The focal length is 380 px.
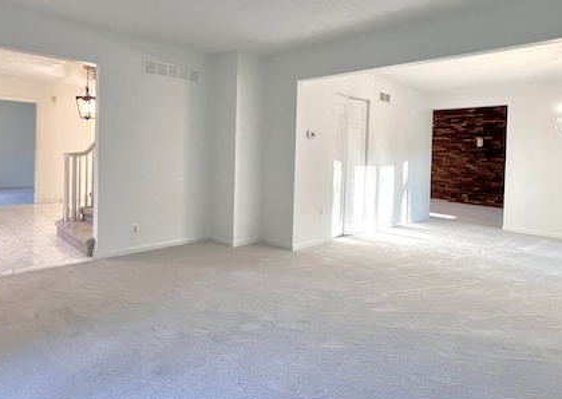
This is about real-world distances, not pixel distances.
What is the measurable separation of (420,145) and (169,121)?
5.13 metres

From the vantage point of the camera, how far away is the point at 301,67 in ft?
15.8

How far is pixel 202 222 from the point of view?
5.65 m

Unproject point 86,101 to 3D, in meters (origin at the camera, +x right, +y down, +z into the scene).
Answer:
(-3.14, -1.63, 6.32)

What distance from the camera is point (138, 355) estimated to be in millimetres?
2641

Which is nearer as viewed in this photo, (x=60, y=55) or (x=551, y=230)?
(x=60, y=55)

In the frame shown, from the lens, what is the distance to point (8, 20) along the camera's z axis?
3.75 metres

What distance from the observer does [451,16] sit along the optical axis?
325 cm

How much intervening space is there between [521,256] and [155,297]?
15.3 feet

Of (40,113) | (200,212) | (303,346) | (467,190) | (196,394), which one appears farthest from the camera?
(467,190)

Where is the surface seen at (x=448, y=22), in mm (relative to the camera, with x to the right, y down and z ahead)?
(1572, -1657, 3278)

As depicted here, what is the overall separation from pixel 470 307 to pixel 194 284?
2604 millimetres

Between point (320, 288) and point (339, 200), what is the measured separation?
2.44 meters

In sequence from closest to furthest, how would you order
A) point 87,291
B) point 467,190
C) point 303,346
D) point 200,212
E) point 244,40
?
point 303,346
point 87,291
point 244,40
point 200,212
point 467,190

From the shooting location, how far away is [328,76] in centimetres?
455

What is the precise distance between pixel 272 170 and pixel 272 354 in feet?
10.3

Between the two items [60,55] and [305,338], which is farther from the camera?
[60,55]

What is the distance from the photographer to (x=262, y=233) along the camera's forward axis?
5658mm

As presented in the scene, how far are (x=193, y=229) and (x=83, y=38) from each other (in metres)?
2.74

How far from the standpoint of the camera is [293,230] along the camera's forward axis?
5233 mm

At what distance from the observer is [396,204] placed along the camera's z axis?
7260mm

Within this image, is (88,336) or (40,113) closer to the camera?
(88,336)

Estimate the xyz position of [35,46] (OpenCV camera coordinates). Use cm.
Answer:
(-248, -157, 394)
